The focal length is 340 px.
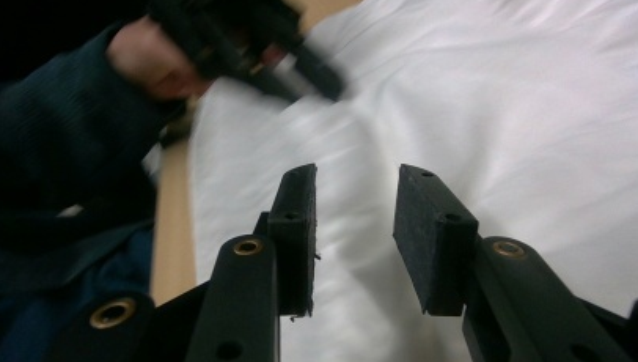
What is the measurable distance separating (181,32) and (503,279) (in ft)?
0.68

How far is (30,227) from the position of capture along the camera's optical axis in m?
0.35

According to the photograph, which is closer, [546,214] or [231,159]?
[546,214]

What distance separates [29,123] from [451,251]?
14.36 inches

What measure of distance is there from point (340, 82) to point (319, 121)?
6.9 centimetres

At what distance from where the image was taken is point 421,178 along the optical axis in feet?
0.32

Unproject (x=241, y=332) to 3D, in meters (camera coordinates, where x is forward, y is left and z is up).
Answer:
(0.050, 0.011, -0.022)

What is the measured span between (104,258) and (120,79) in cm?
18.2

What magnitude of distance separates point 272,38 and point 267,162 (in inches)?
3.87

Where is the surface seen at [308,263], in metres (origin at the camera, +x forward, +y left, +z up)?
(0.082, 0.002, -0.020)

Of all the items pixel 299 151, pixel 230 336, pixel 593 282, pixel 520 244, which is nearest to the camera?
pixel 230 336

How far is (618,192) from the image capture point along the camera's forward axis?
0.536 feet

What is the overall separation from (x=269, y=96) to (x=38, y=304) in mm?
321

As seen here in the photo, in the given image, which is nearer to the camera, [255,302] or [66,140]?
[255,302]

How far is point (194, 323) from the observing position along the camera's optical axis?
64mm

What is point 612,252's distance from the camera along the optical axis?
0.491ft

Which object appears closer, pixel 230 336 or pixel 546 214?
pixel 230 336

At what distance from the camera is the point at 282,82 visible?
7.89 inches

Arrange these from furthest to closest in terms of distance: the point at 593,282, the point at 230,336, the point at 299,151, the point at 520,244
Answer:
the point at 299,151
the point at 593,282
the point at 520,244
the point at 230,336

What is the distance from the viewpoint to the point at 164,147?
0.38 m

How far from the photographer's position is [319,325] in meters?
0.18

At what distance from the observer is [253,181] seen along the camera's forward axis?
10.85 inches

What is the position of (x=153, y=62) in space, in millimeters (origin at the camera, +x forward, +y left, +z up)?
(264, 128, 92)
